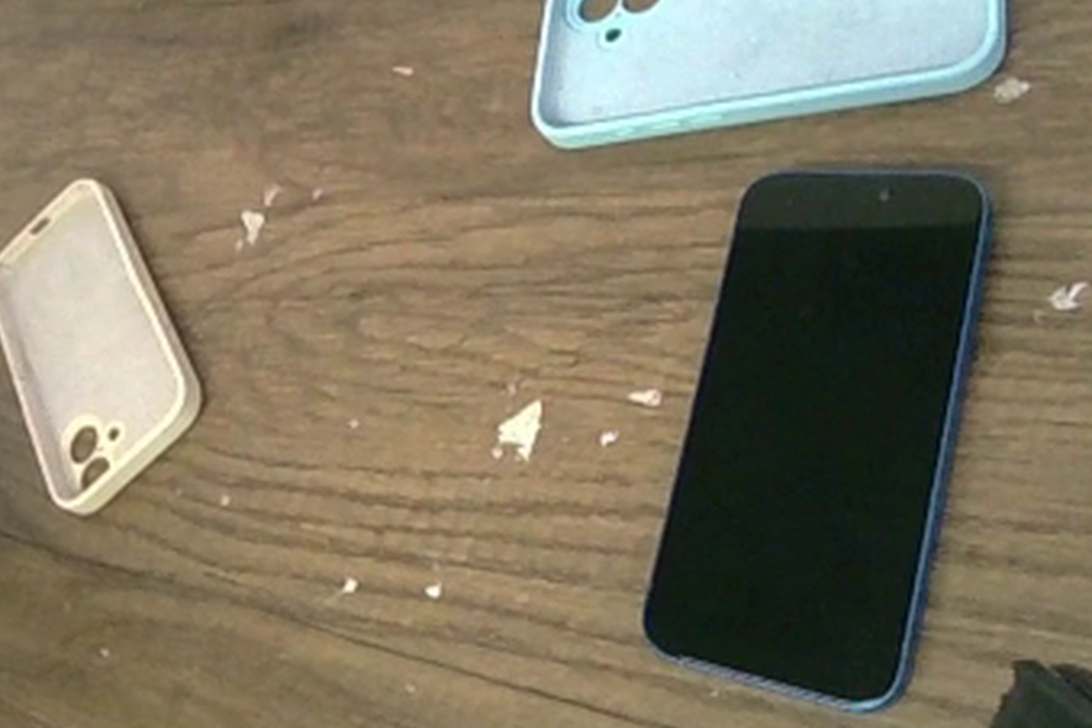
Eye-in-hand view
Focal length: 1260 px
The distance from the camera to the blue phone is 34.0 cm.
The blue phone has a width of 7.0 cm.
